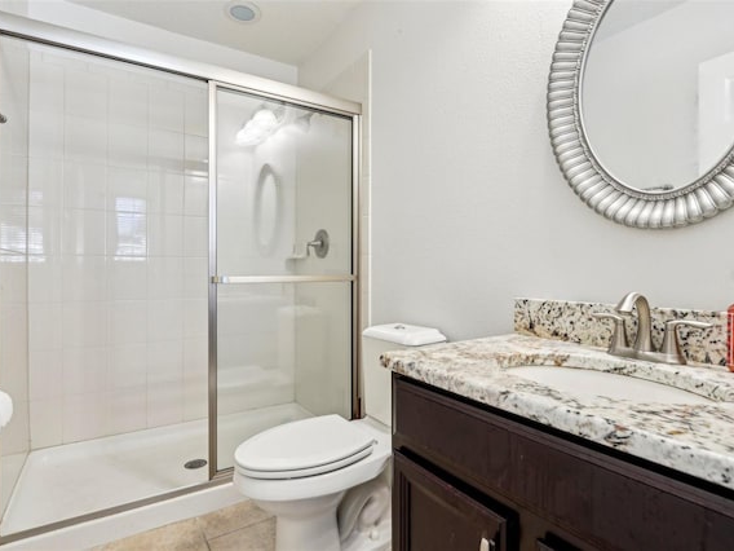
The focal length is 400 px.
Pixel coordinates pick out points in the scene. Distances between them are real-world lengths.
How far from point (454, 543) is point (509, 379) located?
1.05ft

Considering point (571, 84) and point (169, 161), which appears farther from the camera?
point (169, 161)

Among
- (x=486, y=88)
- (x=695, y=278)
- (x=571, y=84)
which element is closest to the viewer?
(x=695, y=278)

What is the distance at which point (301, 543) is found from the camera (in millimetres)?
1293

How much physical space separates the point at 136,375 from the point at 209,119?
1517 millimetres

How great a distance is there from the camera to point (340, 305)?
2133 mm

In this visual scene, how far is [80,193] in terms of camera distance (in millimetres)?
2137

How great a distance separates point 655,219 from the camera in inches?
36.9

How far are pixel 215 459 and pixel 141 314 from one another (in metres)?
1.02

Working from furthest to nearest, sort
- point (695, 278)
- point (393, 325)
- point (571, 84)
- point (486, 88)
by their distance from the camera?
1. point (393, 325)
2. point (486, 88)
3. point (571, 84)
4. point (695, 278)

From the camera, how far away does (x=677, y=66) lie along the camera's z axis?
36.4 inches

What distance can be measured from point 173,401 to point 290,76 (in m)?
2.24

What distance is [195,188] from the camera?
7.97 feet

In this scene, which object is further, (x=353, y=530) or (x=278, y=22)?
(x=278, y=22)

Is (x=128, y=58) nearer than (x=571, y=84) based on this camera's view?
No

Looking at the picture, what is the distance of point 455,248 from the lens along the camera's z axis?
1492 millimetres

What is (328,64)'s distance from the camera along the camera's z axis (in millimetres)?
2367

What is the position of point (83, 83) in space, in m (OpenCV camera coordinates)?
(-1.50, -1.01, 2.10)

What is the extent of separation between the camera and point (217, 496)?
1714 millimetres

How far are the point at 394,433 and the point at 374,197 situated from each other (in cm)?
129

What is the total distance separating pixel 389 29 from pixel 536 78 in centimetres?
93

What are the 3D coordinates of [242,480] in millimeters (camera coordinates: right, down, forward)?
(-380, 624, 1215)

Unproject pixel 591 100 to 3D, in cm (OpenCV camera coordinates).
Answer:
(60, -47, 107)
